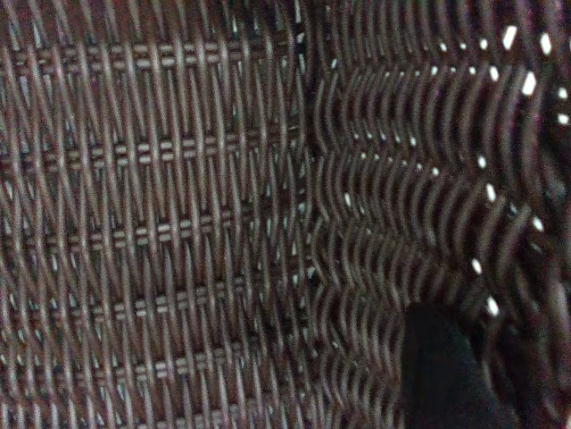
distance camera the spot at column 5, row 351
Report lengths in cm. around 18 centimetres
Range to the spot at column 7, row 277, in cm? around 18 centimetres
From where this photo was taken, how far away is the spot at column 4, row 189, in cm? around 17 centimetres
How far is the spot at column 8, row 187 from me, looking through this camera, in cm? around 17 centimetres
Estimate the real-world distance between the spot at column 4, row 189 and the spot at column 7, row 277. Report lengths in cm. around 3 centimetres
